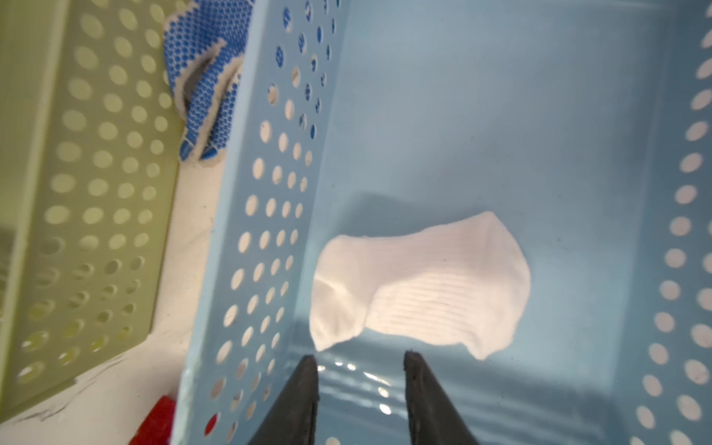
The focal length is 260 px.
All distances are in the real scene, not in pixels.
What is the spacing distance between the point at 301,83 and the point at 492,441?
0.220 m

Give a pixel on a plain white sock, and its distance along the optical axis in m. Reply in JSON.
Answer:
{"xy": [419, 281], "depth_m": 0.151}

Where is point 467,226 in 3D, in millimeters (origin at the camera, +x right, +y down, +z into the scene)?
(67, 2, 157)

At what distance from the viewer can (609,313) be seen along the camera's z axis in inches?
5.91

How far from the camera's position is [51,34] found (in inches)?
4.60

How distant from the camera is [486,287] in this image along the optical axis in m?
0.147

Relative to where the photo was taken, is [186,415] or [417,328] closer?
[186,415]

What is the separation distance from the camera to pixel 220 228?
100mm

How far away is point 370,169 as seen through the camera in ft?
0.561

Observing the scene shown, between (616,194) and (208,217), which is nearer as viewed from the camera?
(616,194)

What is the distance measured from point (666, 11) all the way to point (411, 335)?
222mm

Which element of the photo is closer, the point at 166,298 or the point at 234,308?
the point at 234,308

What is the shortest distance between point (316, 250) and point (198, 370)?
3.50 inches

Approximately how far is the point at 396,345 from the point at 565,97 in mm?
173

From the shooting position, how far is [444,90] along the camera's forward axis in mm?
164

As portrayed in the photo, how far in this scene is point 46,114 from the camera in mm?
117

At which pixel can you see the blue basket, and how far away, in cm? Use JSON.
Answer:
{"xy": [272, 192], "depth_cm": 12.6}

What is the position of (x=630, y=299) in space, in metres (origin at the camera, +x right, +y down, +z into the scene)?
(0.154, 0.040, 0.146)

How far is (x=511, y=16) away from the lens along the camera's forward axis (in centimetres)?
15.7
